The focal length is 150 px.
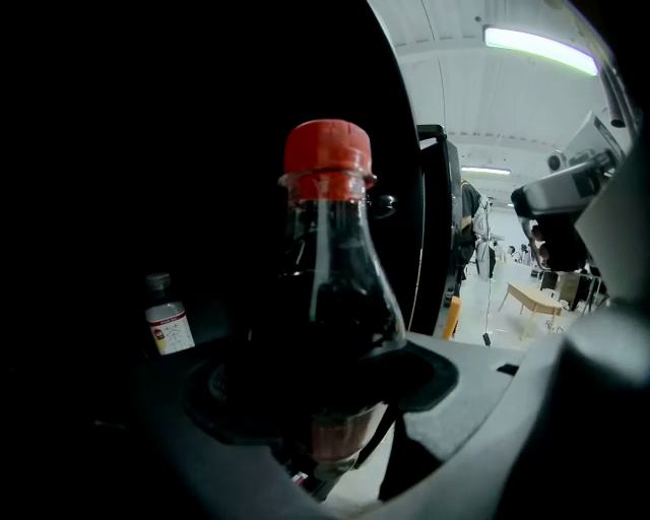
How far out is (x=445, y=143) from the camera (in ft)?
0.49

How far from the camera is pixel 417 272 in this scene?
7.83 inches

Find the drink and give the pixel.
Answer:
(329, 265)

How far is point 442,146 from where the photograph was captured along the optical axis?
153 mm

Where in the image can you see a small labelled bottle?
(167,323)
